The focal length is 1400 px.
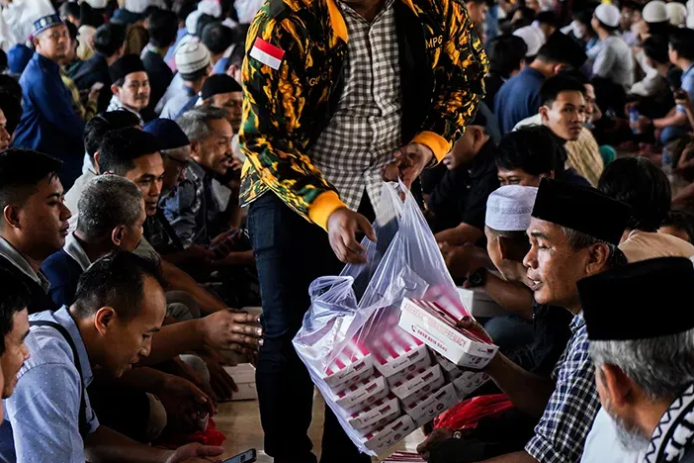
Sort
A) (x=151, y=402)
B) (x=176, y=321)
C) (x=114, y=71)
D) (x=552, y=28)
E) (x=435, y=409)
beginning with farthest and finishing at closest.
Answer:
(x=552, y=28)
(x=114, y=71)
(x=176, y=321)
(x=151, y=402)
(x=435, y=409)

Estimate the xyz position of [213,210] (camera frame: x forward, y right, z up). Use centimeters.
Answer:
(614, -59, 9)

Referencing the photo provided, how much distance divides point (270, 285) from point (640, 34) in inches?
362

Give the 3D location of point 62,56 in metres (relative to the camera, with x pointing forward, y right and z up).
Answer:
(7.40, -1.50, 0.92)

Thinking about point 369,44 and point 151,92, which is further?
point 151,92

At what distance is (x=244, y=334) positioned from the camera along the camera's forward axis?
3826 mm

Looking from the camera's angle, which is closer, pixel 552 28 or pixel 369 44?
pixel 369 44

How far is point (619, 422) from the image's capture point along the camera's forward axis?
227 cm

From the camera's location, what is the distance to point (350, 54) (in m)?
3.51

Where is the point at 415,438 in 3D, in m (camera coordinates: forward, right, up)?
(4.50, 0.22, -0.66)

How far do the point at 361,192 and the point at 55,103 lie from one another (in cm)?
378

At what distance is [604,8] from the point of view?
11.2 meters

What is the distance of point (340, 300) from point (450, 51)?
72 centimetres

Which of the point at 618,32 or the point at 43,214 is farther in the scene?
the point at 618,32

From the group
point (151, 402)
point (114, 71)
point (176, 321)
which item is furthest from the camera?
point (114, 71)

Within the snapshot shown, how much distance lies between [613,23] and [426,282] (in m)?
8.43

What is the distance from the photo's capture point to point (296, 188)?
133 inches

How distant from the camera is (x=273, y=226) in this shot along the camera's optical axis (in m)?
3.60

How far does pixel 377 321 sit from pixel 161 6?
10.9 metres

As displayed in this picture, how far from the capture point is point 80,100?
8.73 m

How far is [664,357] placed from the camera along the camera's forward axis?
2.20m

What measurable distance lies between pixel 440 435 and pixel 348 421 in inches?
30.8

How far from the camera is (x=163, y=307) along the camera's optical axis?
3452mm
